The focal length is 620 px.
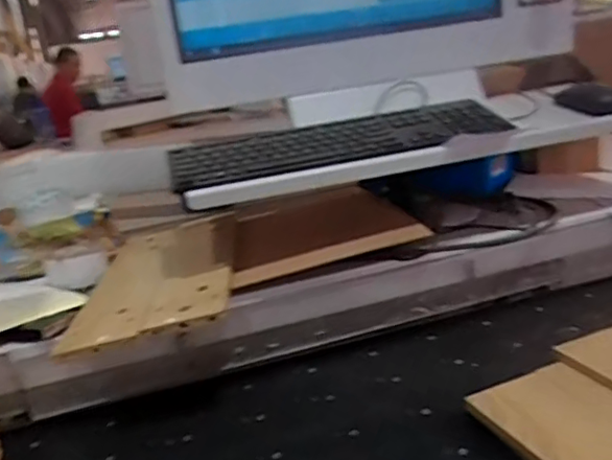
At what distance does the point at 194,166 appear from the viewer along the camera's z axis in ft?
2.483

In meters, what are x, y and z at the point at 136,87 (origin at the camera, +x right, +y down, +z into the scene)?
(-0.758, -0.636, 2.789)

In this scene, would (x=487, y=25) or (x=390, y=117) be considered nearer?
(x=390, y=117)

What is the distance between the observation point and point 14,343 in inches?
27.10

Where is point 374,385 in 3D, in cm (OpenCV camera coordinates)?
(8.0, 18.2, 73.5)

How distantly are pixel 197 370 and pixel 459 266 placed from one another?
1.174 feet

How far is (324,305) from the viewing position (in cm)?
79.2

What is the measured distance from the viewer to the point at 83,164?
3.615 ft

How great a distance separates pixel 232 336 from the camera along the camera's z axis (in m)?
0.757

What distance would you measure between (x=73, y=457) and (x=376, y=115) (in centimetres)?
54.0

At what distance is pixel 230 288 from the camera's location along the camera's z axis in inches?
28.69

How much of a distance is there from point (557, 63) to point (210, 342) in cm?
68.0

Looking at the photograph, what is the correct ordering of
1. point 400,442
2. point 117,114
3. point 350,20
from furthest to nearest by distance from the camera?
point 117,114 > point 350,20 > point 400,442

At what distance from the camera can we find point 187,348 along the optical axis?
744mm

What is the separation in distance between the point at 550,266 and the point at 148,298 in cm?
53.9

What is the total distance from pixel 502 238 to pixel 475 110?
0.568 ft

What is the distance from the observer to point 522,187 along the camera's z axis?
0.965 m

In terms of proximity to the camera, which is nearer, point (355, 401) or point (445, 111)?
point (355, 401)

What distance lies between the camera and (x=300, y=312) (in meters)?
0.783

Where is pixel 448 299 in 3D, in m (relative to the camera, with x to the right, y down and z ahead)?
(0.189, 0.092, 0.828)

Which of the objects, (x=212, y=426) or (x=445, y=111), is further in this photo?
(x=445, y=111)

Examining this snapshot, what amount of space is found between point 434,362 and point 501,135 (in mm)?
288

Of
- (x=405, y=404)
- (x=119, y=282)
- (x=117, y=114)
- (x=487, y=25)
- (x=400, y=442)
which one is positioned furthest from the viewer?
(x=117, y=114)
